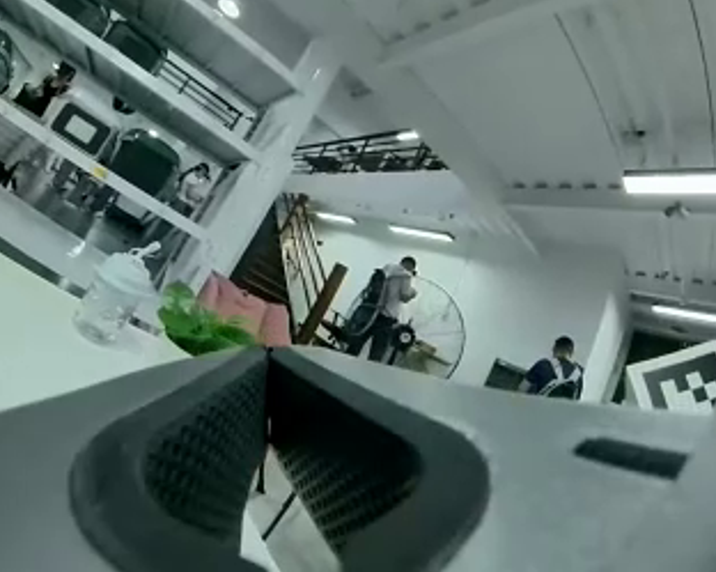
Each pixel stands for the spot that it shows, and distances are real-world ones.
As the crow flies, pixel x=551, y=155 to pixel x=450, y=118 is 0.92 meters.
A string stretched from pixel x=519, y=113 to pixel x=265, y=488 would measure 2.95 meters.
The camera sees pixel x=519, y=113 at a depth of 2.43 meters.
